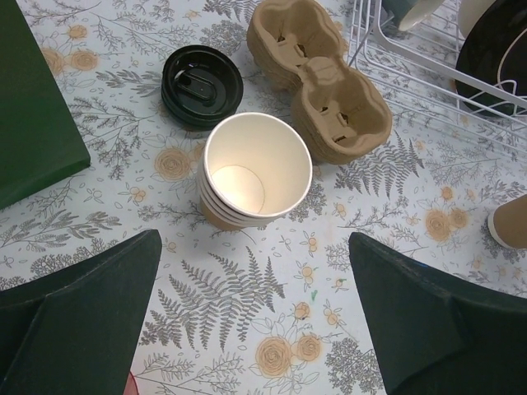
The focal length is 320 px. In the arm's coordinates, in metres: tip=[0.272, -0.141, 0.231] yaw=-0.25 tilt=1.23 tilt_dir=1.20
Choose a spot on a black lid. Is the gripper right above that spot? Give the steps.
Black lid: pixel (202, 85)
Spot straight below the gripper: (194, 279)
Offset right in the picture ≈ -0.010 m (as if seen from straight overhead; perspective puts the point's pixel right of the landing spot)
Offset up in the picture ≈ 0.212 m
Picture right, in the arm's axes = (cos(yaw), sin(yaw)) = (cos(-0.25), sin(-0.25)) = (0.969, -0.247)
Picture up, in the arm's axes = (-sin(yaw), cos(yaw)) = (0.247, 0.969)
Move = offset right * picture right + offset up * picture up = -0.010 * (0.969, -0.247) + 0.212 * (0.247, 0.969) = (0.043, 0.208) m
Goal = tip + move = (0.272, -0.141) + (0.043, 0.208) = (0.315, 0.067) m
Length of the move = sqrt(0.043^2 + 0.208^2) = 0.212 m
Lined up (within 0.02 m)? 0.212 >= 0.02, so no
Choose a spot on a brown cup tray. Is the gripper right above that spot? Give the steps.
Brown cup tray: pixel (341, 115)
Spot straight below the gripper: (194, 279)
Offset right in the picture ≈ 0.167 m
Offset up in the picture ≈ 0.205 m
Picture right, in the arm's axes = (cos(yaw), sin(yaw)) = (cos(-0.25), sin(-0.25)) = (0.969, -0.247)
Picture up, in the arm's axes = (-sin(yaw), cos(yaw)) = (0.247, 0.969)
Move = offset right * picture right + offset up * picture up = 0.167 * (0.969, -0.247) + 0.205 * (0.247, 0.969) = (0.212, 0.157) m
Goal = tip + move = (0.272, -0.141) + (0.212, 0.157) = (0.484, 0.016) m
Length of the move = sqrt(0.212^2 + 0.157^2) = 0.264 m
Lined up (within 0.02 m)? 0.264 >= 0.02, so no
